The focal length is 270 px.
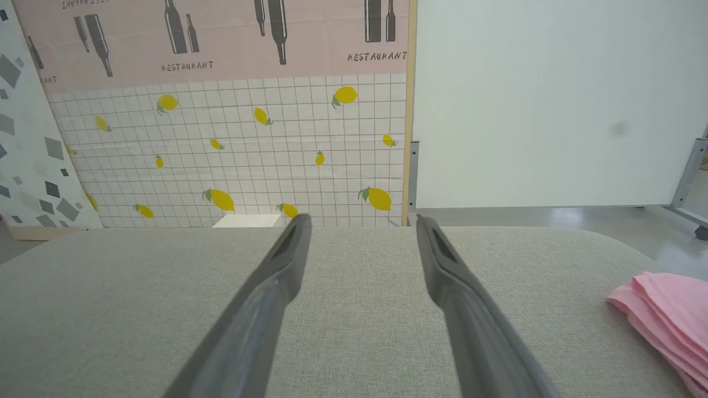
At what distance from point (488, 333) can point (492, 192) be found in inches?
46.37

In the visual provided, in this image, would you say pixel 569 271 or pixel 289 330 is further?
pixel 569 271

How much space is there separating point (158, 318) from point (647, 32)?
1.480 meters

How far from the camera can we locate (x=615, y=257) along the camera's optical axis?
1.243 feet

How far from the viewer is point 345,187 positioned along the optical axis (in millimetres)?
964

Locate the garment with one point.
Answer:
(666, 315)

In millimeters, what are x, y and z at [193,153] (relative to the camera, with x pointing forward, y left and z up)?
(954, 563, 154)

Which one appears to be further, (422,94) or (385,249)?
(422,94)

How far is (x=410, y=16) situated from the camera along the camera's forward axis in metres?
0.760

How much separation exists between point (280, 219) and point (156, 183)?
48.8 centimetres

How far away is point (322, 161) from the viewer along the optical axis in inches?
36.76

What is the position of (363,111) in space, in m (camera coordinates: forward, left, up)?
(0.862, -0.029, 0.269)

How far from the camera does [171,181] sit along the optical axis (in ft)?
3.301

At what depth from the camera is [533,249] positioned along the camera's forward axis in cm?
39.4

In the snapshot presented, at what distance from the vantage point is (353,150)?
0.910 meters

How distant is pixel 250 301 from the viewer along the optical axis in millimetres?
70

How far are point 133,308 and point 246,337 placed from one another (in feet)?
1.133

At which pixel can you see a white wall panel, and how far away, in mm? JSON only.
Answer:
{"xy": [553, 100], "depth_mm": 958}

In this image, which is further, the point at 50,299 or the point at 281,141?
the point at 281,141
